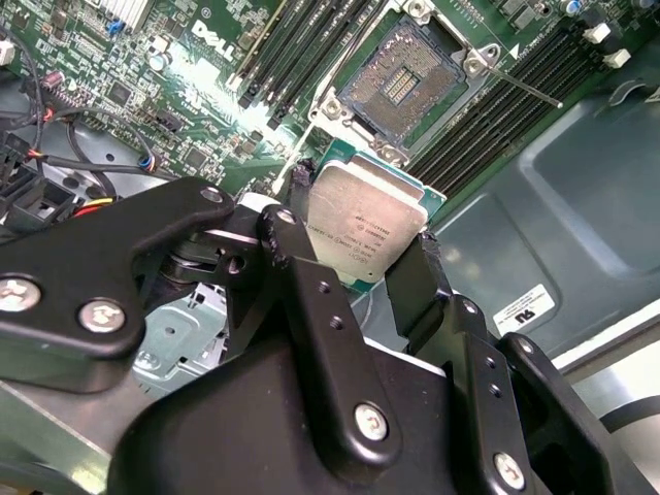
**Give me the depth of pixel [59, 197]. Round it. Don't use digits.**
Twenty-three centimetres.

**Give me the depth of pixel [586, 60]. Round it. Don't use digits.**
Twenty-three centimetres.

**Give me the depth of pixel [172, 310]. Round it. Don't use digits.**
Twenty-four centimetres.

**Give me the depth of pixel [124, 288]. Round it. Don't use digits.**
Seven centimetres.

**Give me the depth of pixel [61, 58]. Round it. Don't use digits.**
Twenty-four centimetres.

